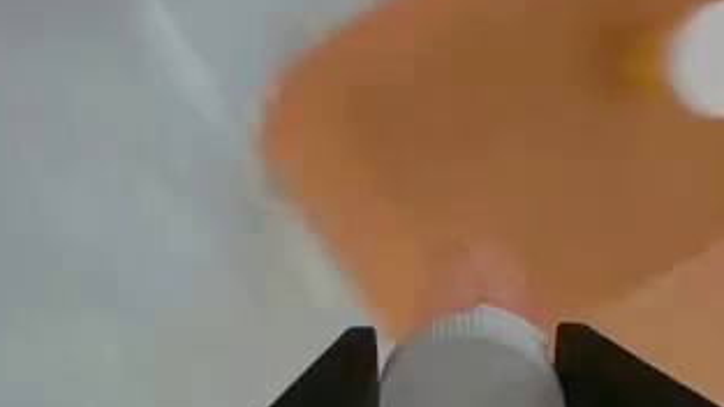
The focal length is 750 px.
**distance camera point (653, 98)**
approximately 23.0 centimetres

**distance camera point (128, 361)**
approximately 26.1 centimetres

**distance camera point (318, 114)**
approximately 24.1 centimetres

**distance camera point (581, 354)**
approximately 9.6 centimetres

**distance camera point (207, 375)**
approximately 25.9 centimetres

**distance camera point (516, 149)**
approximately 23.7 centimetres

